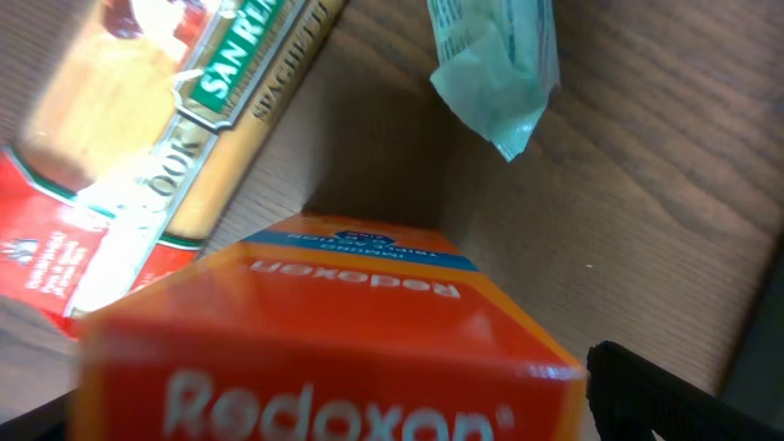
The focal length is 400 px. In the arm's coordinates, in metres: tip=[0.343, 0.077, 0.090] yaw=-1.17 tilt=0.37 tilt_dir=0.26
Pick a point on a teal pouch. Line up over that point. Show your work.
Teal pouch: pixel (497, 61)
Where the gripper would land: (381, 270)
Gap right in the picture ≈ 0.036 m
Gap up in the picture ≈ 0.082 m
Picture right, in the arm's axes = (cos(yaw), sin(yaw)) = (cos(-1.17), sin(-1.17)) = (0.390, -0.921)
Picture up, in the arm's axes = (-sin(yaw), cos(yaw)) = (0.921, 0.390)
Move = gap right × picture right + gap up × picture up = 0.036 × (0.390, -0.921) + 0.082 × (0.921, 0.390) = (0.090, -0.001) m
New position = tip + move = (0.343, 0.077) + (0.090, -0.001) = (0.433, 0.076) m
Distance to move = √(0.090² + (-0.001)²) = 0.090 m
Lined up before moving (within 0.02 m)? 0.090 ≥ 0.02, so no
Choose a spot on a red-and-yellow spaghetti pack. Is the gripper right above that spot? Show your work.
Red-and-yellow spaghetti pack: pixel (159, 123)
Where the gripper would land: (381, 270)
Gap right in the picture ≈ -0.088 m
Gap up in the picture ≈ 0.066 m
Picture right, in the arm's axes = (cos(yaw), sin(yaw)) = (cos(-1.17), sin(-1.17)) = (0.390, -0.921)
Picture up, in the arm's axes = (-sin(yaw), cos(yaw)) = (0.921, 0.390)
Move = gap right × picture right + gap up × picture up = -0.088 × (0.390, -0.921) + 0.066 × (0.921, 0.390) = (0.026, 0.107) m
New position = tip + move = (0.343, 0.077) + (0.026, 0.107) = (0.369, 0.184) m
Distance to move = √(0.026² + 0.107²) = 0.110 m
Lined up (within 0.02 m)? 0.110 ≥ 0.02, so no
